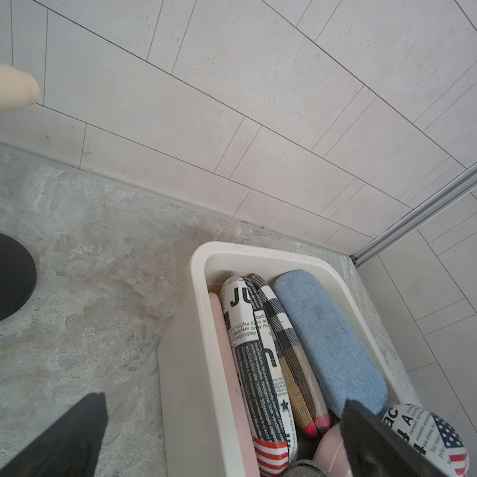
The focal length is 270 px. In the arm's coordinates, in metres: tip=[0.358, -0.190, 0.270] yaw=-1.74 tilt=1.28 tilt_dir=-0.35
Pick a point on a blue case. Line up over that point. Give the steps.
Blue case: at (326, 335)
Going straight down, the gripper lands at: (93, 476)
Offset right in the picture ≈ 0.186 m
Offset up in the picture ≈ 0.111 m
Picture right, in the arm's axes = (cos(yaw), sin(yaw)) = (cos(-1.74), sin(-1.74)) = (-0.168, -0.986)
Picture up, in the arm's axes = (-sin(yaw), cos(yaw)) = (0.986, -0.168)
Move = offset right × picture right + offset up × picture up = 0.186 × (-0.168, -0.986) + 0.111 × (0.986, -0.168) = (0.078, -0.202) m
Goal = tip + move = (0.358, -0.190) + (0.078, -0.202) = (0.436, -0.392) m
Length of the move = √(0.078² + (-0.202)²) = 0.217 m
Lined up before moving (within 0.02 m)? 0.217 ≥ 0.02, so no
